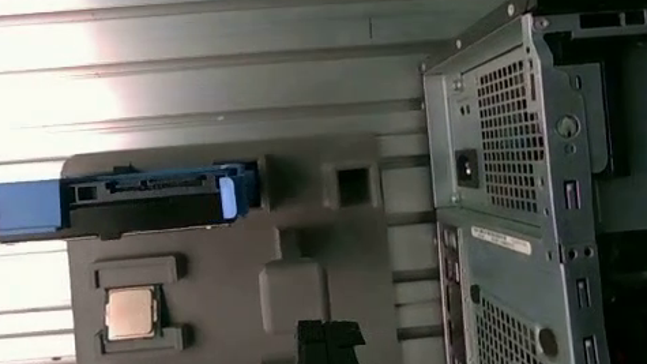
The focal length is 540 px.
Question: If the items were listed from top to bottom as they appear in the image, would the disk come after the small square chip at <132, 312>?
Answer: no

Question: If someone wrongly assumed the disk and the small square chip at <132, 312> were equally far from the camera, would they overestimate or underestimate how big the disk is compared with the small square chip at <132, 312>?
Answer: overestimate

